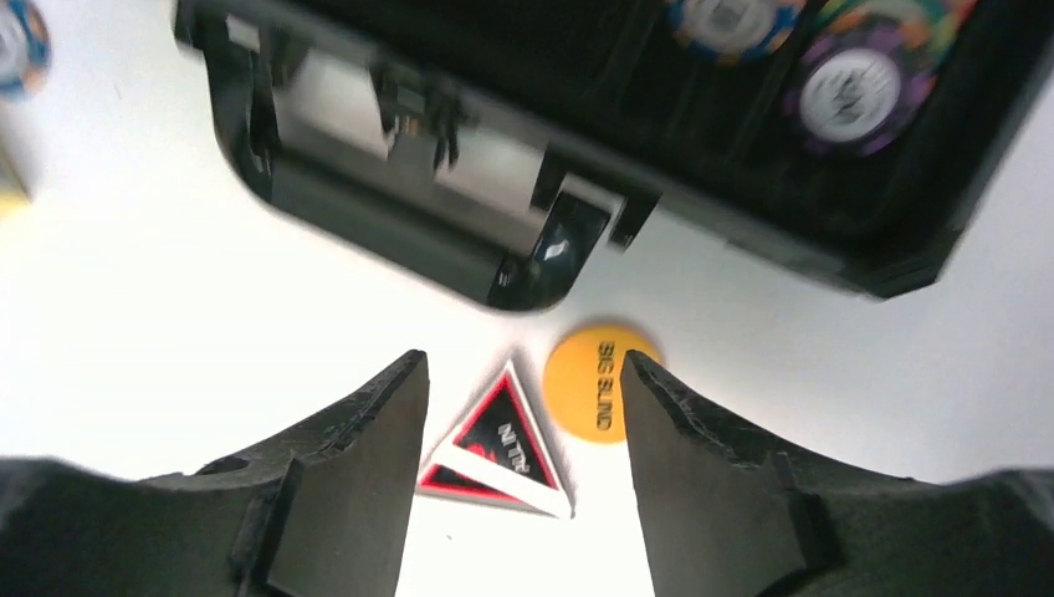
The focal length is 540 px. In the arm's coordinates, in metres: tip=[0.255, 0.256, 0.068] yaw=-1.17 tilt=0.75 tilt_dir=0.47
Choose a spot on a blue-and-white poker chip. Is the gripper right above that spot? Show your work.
Blue-and-white poker chip: at (733, 31)
Going straight down, the gripper lands at: (536, 319)
Offset right in the image ≈ 0.064 m
Offset up in the image ≈ 0.099 m
Image right, in the arm's axes = (cos(yaw), sin(yaw)) = (cos(-1.17), sin(-1.17)) = (0.390, -0.921)
Image up, in the arm's axes = (-sin(yaw), cos(yaw)) = (0.921, 0.390)
Move = offset right * image right + offset up * image up = 0.064 * (0.390, -0.921) + 0.099 * (0.921, 0.390) = (0.116, -0.020) m
Target = tip + move = (0.255, 0.256) + (0.116, -0.020) = (0.371, 0.236) m
Length of the move = sqrt(0.116^2 + (-0.020)^2) = 0.118 m
Lined up (within 0.02 m)? 0.118 >= 0.02, so no
